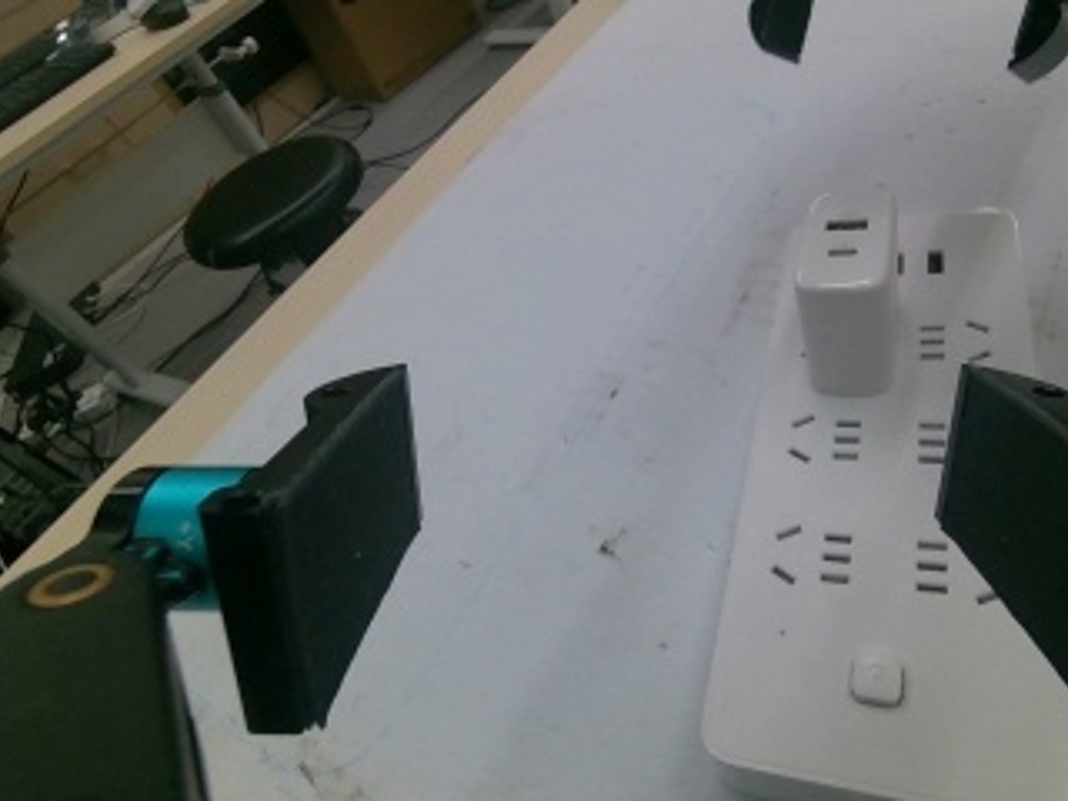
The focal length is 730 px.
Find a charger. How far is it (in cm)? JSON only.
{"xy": [846, 302], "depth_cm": 21.2}
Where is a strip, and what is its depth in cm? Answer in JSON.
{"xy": [876, 585], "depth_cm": 19.8}
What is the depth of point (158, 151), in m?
1.609
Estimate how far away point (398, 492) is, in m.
0.098
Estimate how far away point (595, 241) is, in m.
0.392
